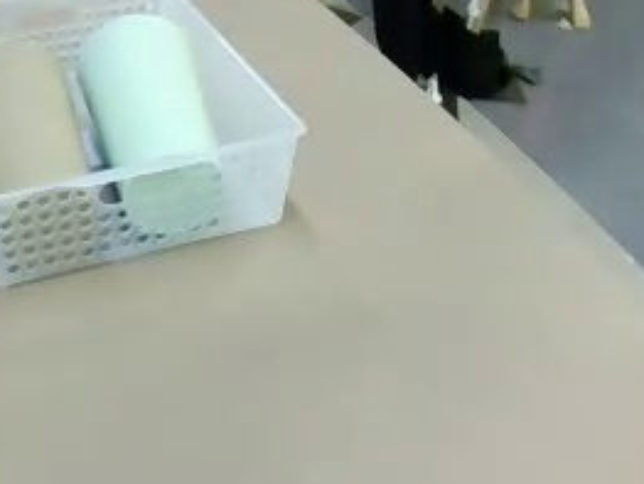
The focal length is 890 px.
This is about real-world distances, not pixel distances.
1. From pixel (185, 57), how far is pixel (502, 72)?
Going straight from pixel (185, 57) to pixel (502, 72) covers 2103 mm.
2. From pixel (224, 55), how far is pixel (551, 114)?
Going straight from pixel (224, 55) to pixel (551, 114) covers 2037 mm.
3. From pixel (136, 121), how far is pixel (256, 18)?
Going straight from pixel (136, 121) to pixel (256, 18) covers 326 mm.
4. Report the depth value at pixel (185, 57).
Pixel (185, 57) is at a depth of 604 mm.
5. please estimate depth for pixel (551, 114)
From the viewpoint of this photo, pixel (551, 114) is 2503 mm away.
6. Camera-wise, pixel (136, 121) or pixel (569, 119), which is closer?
Comparing pixel (136, 121) and pixel (569, 119), the smaller distance from the camera belongs to pixel (136, 121).
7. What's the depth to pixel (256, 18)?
The camera's distance to pixel (256, 18) comes out to 837 mm.
